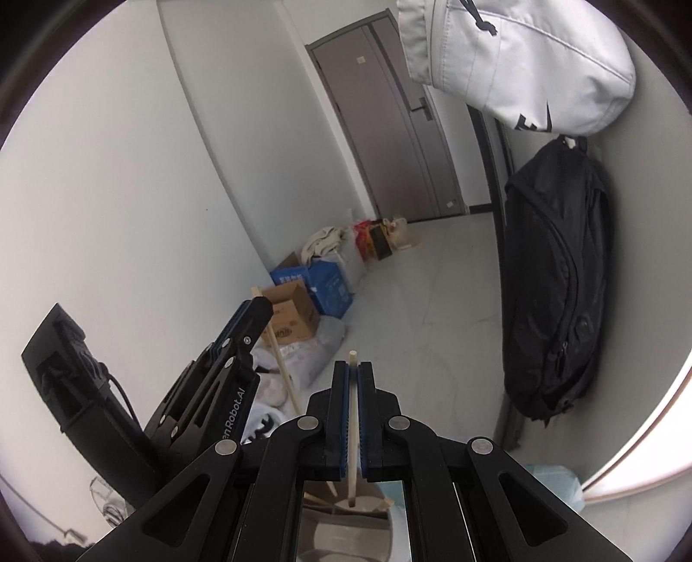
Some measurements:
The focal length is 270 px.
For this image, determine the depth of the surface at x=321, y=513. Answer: In camera coordinates, the surface at x=321, y=513 has a depth of 0.18 metres.
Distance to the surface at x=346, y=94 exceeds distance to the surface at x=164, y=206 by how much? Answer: The camera's distance to the surface at x=346, y=94 is greater than its distance to the surface at x=164, y=206 by 1.00 metres.
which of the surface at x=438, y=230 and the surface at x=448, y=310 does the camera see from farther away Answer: Comparing how far the surface at x=438, y=230 and the surface at x=448, y=310 are from the camera, the farther is the surface at x=438, y=230.
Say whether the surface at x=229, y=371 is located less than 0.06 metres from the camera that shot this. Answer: no
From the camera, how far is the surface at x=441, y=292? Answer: From where the picture was taken, the surface at x=441, y=292 is about 1.35 metres away.
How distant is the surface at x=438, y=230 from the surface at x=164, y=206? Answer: Going straight from the surface at x=164, y=206 to the surface at x=438, y=230 covers 1.91 metres.
